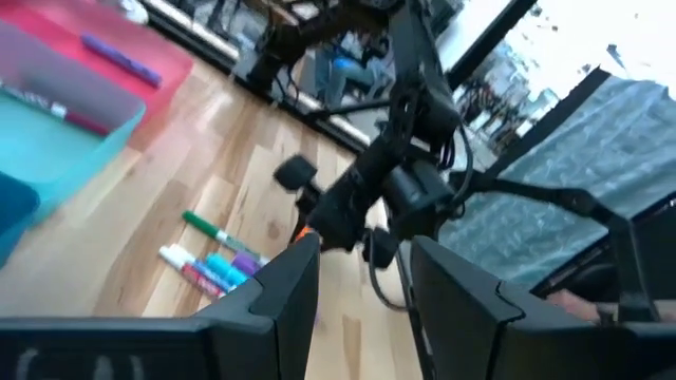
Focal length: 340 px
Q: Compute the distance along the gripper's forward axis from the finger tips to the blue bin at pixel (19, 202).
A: 139 mm
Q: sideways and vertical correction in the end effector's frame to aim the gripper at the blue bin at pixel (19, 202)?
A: left by 252 mm and down by 38 mm
